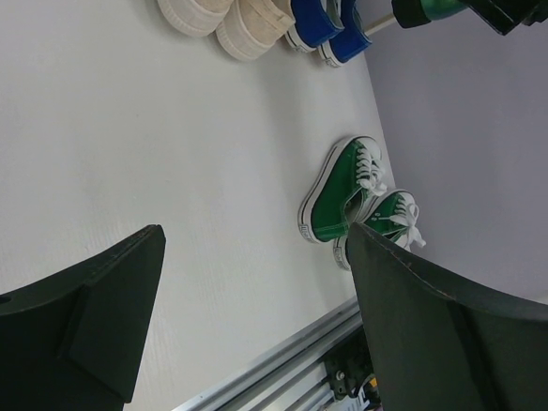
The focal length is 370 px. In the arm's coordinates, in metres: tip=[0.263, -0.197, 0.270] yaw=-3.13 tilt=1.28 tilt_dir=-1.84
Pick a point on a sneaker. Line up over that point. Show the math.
Sneaker: at (346, 186)
Going straight down, the gripper lands at: (68, 269)
Offset right in the image ≈ 0.370 m
Offset up in the image ≈ 0.143 m
Image right, in the arm's axes = (cos(yaw), sin(yaw)) = (cos(-3.13), sin(-3.13)) = (-1.000, -0.012)
Image up, in the arm's axes = (-sin(yaw), cos(yaw)) = (0.012, -1.000)
Move = offset right * image right + offset up * image up = 0.370 * (-1.000, -0.012) + 0.143 * (0.012, -1.000) = (-0.368, -0.147) m
New position = tip + move = (0.263, -0.197) + (-0.368, -0.147) = (-0.105, -0.344) m
Distance to move = sqrt((-0.368)^2 + (-0.147)^2) = 0.396 m
Lined up before the move (within 0.02 m)? 0.396 >= 0.02, so no
